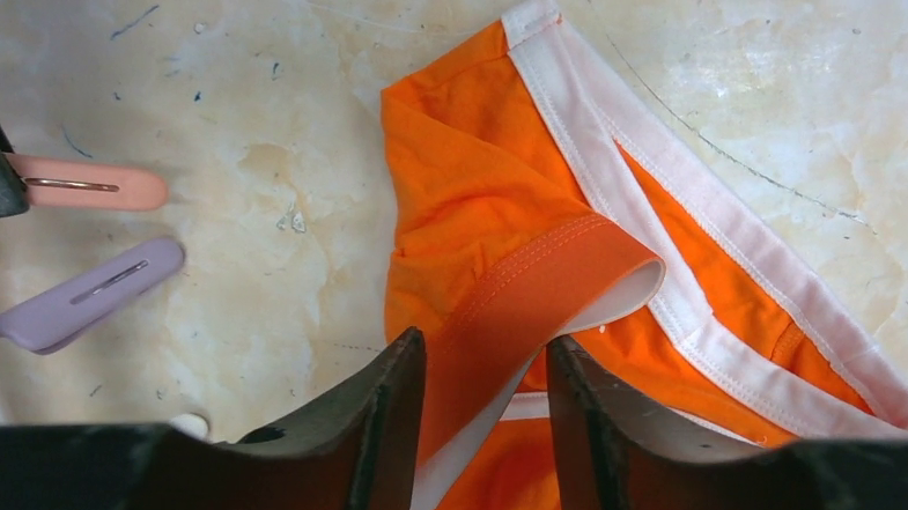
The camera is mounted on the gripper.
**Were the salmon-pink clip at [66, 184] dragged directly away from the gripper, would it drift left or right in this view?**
left

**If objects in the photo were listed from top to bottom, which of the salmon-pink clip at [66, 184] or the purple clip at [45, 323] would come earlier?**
the salmon-pink clip

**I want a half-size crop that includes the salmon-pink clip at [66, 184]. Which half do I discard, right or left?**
right

